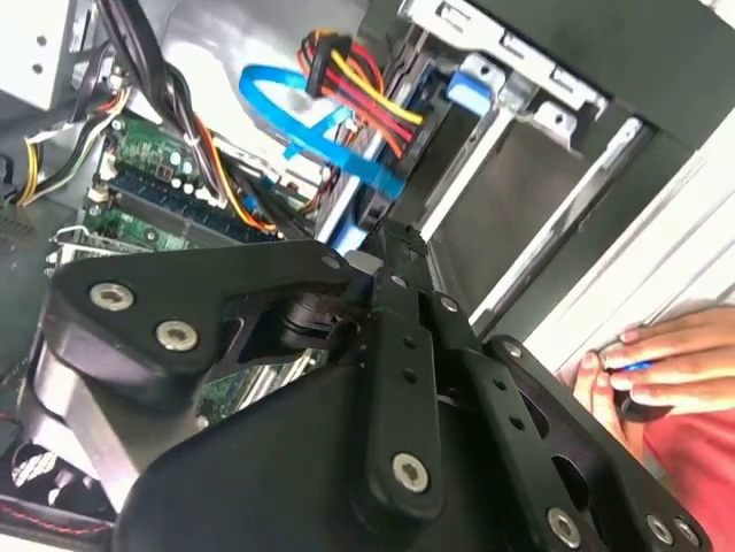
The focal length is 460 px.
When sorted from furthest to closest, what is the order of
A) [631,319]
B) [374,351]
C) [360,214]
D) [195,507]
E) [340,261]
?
[631,319]
[360,214]
[340,261]
[374,351]
[195,507]

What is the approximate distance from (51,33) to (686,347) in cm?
47.8

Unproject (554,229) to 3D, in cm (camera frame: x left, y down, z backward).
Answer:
(-8.1, -1.8, -19.4)

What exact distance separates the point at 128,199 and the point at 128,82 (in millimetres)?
82

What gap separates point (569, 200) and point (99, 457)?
0.590 feet

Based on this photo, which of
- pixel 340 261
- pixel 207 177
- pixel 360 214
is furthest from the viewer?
pixel 207 177

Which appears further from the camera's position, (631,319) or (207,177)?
(631,319)

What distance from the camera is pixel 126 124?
31.4cm

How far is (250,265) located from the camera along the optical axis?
9.9 cm

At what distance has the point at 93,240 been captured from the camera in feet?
1.134

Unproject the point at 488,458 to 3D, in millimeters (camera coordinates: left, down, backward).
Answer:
(-22, 33, -82)

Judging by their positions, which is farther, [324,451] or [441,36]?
[441,36]

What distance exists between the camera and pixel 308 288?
4.33 inches

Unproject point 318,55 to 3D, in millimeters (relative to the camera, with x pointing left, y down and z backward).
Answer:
(18, -84, -175)

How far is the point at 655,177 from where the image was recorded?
17.4cm

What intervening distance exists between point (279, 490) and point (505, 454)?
0.039 m

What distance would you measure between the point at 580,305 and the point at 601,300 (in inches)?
0.75

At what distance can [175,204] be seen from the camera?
0.323 meters

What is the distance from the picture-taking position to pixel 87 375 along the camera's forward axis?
2.71 inches

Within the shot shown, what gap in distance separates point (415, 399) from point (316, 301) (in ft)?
0.137

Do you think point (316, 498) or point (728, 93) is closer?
point (316, 498)

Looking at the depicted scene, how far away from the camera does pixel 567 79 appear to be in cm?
16.0

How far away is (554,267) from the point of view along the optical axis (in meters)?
0.193
